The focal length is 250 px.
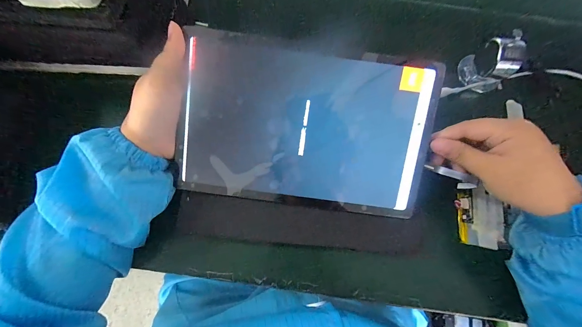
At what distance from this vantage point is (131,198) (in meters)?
0.209

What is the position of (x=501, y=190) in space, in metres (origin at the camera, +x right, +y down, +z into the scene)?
(0.184, 0.023, 0.218)

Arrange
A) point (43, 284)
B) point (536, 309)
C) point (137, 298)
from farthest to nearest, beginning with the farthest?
point (137, 298) → point (536, 309) → point (43, 284)

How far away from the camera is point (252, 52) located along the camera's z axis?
225mm

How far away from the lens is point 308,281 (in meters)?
0.257

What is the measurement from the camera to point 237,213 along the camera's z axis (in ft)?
0.833

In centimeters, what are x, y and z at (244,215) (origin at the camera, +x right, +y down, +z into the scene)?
(-4.8, 5.4, 25.5)

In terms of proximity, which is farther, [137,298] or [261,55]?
[137,298]

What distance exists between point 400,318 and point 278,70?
45.0 centimetres

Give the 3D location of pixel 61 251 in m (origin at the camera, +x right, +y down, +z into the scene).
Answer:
(-0.181, 0.069, 0.196)

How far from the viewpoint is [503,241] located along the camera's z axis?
26.5 centimetres

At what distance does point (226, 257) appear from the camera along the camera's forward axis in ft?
0.838

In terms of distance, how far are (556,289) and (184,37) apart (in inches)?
15.17

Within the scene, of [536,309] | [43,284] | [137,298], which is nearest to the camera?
[43,284]

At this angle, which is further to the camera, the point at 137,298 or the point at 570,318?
the point at 137,298

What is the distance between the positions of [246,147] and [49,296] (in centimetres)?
19.5

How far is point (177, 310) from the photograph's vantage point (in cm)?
39.7

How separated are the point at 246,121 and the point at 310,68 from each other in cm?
7.7

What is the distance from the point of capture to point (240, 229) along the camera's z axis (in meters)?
0.256

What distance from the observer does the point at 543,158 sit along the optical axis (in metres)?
0.199

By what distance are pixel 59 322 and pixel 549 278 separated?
40.1 centimetres

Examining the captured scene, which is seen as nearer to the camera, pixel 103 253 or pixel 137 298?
pixel 103 253

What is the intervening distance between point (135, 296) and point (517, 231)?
114.9cm
